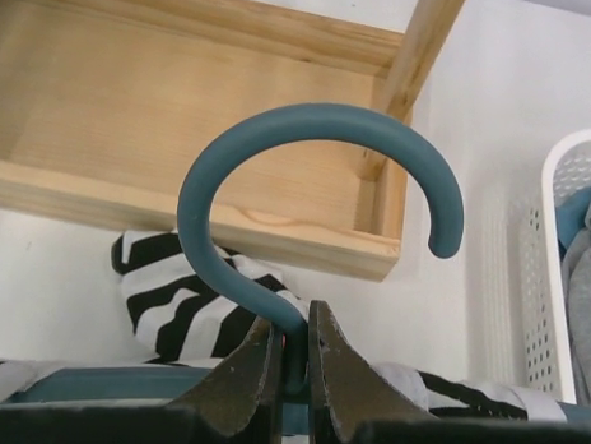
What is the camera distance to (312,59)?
51.0 centimetres

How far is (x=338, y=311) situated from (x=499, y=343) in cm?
13.8

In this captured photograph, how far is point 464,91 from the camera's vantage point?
0.530 meters

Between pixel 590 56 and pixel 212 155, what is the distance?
63.1 cm

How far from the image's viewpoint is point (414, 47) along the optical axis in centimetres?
32.4

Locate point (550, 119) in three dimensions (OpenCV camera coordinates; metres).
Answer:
(0.273, -0.109, 0.526)

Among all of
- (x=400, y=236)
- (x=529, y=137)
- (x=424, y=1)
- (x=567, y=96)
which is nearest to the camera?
(x=424, y=1)

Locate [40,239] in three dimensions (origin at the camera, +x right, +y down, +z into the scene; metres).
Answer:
(-0.205, 0.014, 0.404)

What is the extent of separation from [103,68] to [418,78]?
305mm

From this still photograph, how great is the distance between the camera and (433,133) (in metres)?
0.499

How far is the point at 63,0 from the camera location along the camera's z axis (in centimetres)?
50.4

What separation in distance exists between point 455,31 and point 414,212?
0.819 feet

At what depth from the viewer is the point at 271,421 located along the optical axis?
6.8cm

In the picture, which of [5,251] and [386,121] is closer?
[386,121]

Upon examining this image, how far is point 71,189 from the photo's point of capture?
0.368 metres

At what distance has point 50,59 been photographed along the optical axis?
48.1cm
